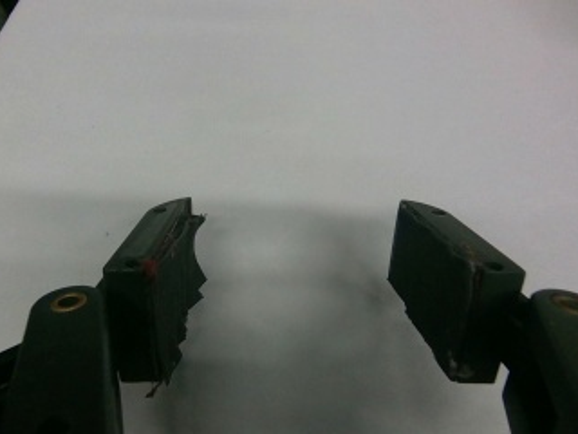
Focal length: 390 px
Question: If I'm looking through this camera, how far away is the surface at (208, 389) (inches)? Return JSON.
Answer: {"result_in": 3.8}

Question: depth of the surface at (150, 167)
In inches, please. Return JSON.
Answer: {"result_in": 5.0}

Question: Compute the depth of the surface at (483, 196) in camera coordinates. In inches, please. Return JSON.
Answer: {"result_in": 5.3}

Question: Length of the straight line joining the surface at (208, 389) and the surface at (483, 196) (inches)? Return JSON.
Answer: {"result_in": 4.2}

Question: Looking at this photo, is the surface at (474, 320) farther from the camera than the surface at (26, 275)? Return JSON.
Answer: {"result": false}

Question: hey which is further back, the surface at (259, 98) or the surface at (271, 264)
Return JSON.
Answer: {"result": "surface at (259, 98)"}

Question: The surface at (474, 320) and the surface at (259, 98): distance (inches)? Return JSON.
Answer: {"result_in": 4.3}

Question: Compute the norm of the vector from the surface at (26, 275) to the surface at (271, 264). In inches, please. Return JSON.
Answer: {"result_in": 2.8}

